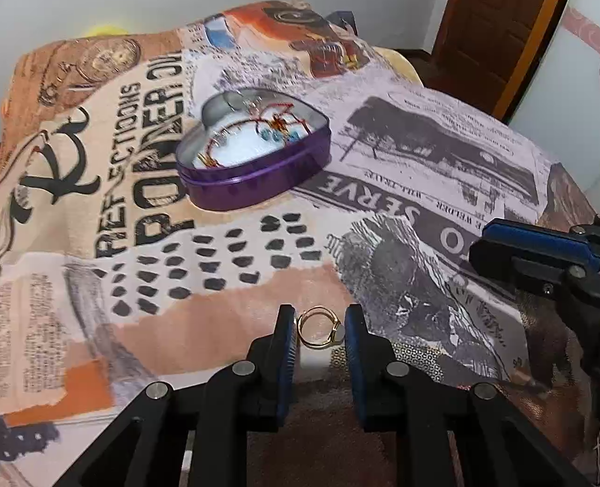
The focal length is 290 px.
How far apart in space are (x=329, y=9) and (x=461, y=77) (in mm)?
1021

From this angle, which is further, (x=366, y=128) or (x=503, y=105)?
(x=503, y=105)

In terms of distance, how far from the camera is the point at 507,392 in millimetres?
99

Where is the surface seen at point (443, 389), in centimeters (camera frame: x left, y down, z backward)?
(-4.1, 4.3, -6.9)

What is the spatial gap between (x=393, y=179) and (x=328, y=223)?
5.8cm

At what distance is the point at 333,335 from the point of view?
0.130 metres

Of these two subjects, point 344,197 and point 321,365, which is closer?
point 321,365

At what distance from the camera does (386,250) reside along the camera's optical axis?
0.152 meters

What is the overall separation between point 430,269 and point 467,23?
208.9 cm

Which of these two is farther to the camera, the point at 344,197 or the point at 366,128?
the point at 366,128

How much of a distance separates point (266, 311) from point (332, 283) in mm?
36

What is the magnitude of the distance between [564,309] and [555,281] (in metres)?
0.011

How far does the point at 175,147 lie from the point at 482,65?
199.4 cm

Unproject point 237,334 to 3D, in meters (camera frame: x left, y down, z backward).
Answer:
(0.029, 0.042, -0.126)

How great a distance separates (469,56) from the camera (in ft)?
4.483

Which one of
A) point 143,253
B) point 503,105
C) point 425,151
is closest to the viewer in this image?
point 143,253

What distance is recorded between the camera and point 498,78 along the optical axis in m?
1.254

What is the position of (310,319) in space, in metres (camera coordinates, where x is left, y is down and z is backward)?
(-0.005, 0.036, -0.134)

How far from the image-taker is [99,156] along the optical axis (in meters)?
0.197

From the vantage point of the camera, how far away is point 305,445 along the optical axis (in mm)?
96

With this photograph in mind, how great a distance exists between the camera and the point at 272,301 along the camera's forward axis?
0.457 feet

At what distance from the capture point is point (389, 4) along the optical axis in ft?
4.204

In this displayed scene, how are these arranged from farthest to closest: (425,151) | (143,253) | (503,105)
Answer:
(503,105) > (425,151) > (143,253)
